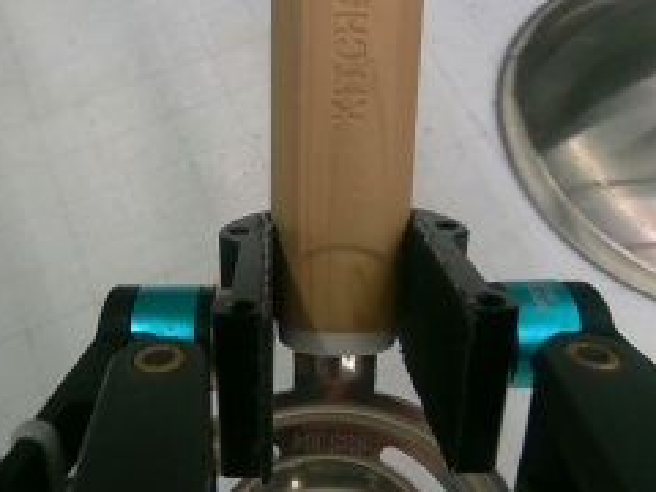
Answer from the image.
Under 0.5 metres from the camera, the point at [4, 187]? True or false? True
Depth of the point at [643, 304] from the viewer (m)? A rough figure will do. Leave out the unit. 0.20
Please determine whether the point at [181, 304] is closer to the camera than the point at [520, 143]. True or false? True
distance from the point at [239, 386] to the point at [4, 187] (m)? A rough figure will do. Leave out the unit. 0.17
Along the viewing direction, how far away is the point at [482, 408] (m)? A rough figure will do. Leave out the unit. 0.08
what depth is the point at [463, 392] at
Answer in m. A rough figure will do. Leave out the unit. 0.08
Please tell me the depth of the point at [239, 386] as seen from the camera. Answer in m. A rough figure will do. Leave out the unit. 0.07
